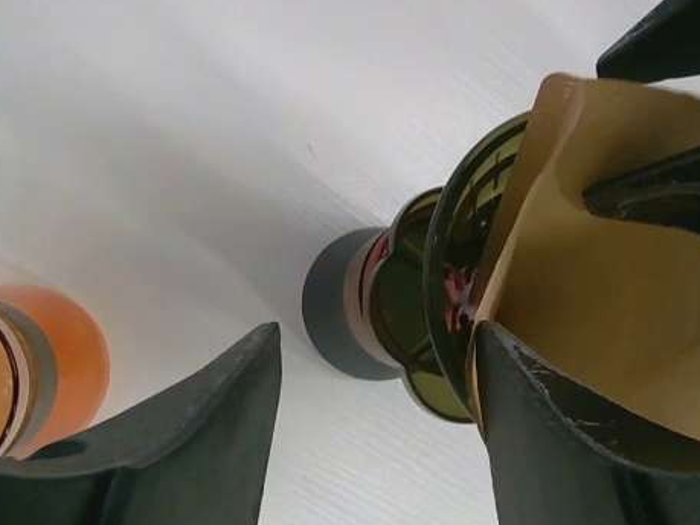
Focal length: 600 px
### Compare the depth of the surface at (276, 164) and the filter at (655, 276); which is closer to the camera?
The filter at (655, 276) sits closer.

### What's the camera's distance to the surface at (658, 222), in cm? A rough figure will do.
16 cm or so.

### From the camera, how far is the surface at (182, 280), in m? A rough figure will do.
Estimated at 0.34 m.

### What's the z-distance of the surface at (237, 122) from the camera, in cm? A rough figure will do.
That's 36 cm.

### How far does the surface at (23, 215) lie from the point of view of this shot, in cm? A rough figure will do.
Estimated at 33 cm.

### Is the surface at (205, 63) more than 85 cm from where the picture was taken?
No

